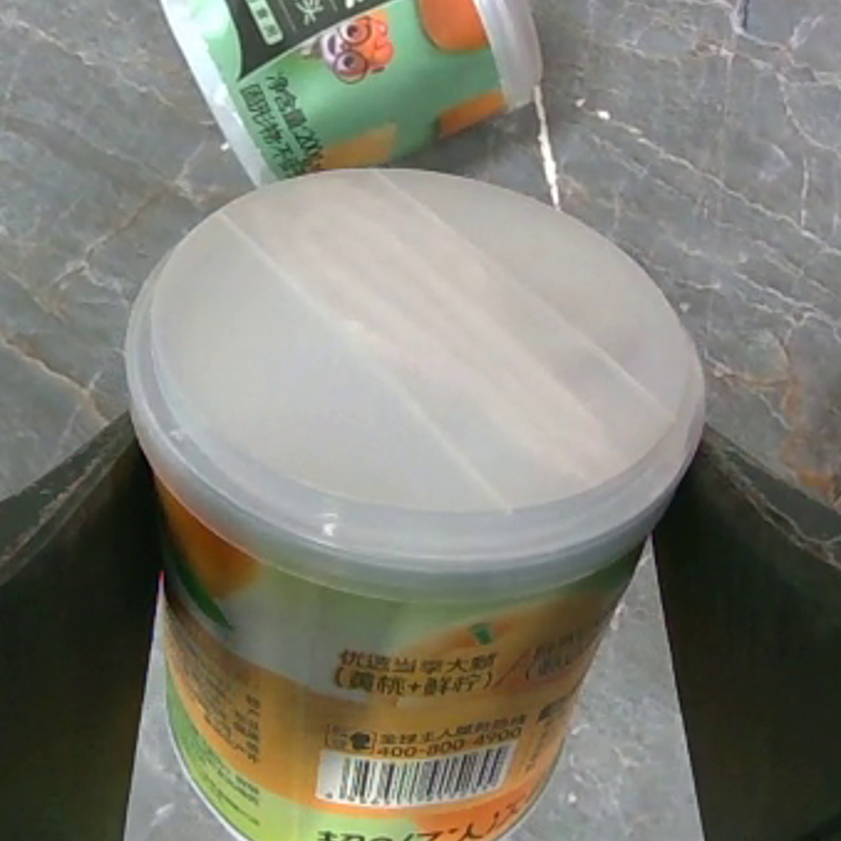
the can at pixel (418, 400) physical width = 6 cm.
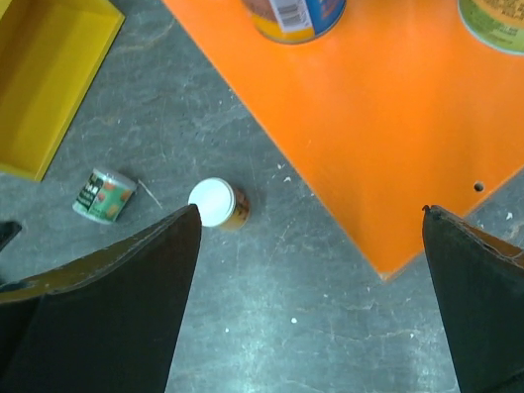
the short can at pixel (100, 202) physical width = 6 cm.
